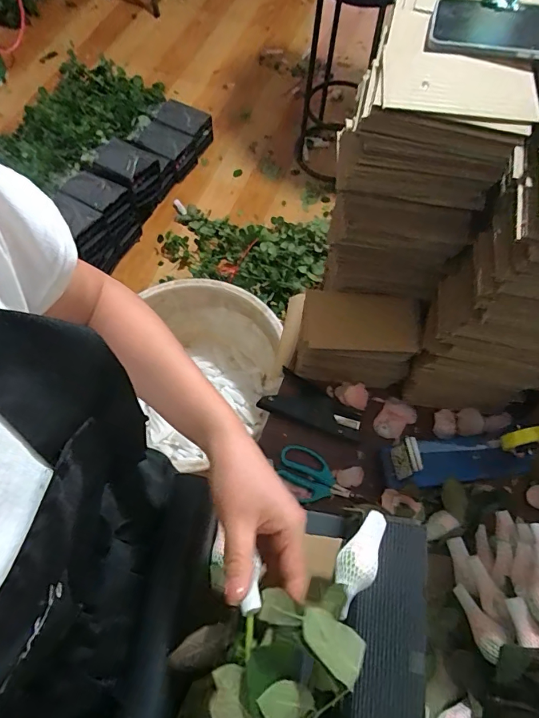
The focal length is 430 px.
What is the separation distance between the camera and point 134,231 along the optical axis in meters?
1.888

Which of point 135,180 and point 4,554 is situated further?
point 135,180

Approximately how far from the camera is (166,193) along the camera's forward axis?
214.6cm

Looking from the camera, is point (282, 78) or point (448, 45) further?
point (282, 78)

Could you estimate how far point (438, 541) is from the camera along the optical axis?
1.870 ft

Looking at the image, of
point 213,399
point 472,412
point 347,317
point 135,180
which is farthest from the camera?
point 135,180

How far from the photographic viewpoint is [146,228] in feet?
6.394

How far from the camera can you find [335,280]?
2.010 feet

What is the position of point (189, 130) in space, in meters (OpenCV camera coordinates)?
(-0.371, -1.071, 2.024)

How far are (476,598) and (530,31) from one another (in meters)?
0.614

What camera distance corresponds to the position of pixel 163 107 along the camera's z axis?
2.063m

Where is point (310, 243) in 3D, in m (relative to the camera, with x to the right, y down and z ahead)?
(0.176, -0.494, 1.835)

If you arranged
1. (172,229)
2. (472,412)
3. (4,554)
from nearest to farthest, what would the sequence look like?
(4,554), (472,412), (172,229)

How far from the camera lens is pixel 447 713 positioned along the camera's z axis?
0.476 metres

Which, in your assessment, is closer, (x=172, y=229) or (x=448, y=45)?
(x=448, y=45)

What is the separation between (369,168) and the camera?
449 mm

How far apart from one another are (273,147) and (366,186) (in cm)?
195.6

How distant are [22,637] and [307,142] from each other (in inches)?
92.29

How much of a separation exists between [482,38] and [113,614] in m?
0.655

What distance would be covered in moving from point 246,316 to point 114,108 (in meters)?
1.427

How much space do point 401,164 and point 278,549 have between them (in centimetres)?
38.6

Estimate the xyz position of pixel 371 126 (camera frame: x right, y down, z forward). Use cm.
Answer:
(10.2, -23.3, 42.9)

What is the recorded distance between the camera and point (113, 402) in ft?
0.891
